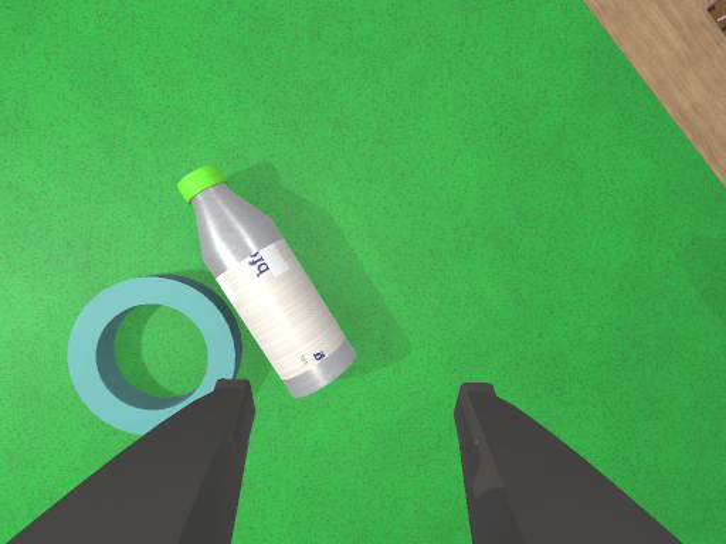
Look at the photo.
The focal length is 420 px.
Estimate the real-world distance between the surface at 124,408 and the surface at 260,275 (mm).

approx. 142 mm

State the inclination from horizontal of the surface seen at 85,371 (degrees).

approx. 0°

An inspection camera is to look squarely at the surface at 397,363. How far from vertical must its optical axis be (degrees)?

approx. 0°

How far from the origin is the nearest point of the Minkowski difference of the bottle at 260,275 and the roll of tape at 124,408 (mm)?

approx. 12 mm

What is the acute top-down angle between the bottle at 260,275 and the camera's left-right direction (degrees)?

approx. 59°

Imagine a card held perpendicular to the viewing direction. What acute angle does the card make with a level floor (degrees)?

approx. 6°

